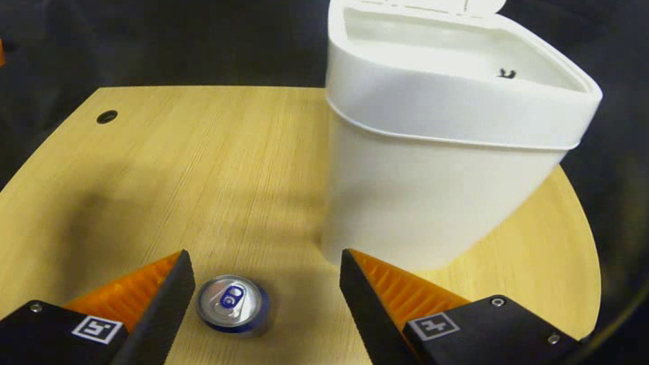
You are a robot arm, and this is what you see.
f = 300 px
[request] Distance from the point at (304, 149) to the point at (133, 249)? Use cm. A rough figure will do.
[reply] Close to 31 centimetres.
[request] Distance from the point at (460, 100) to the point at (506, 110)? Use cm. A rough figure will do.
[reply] Close to 3 centimetres.
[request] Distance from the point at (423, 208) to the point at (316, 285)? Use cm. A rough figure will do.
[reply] Close to 18 centimetres.
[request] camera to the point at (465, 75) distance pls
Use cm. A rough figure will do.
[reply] Somewhere near 13 centimetres.
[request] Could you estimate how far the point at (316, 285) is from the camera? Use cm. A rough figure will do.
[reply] Its depth is about 33 centimetres.
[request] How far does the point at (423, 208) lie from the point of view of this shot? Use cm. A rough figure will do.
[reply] Approximately 23 centimetres.
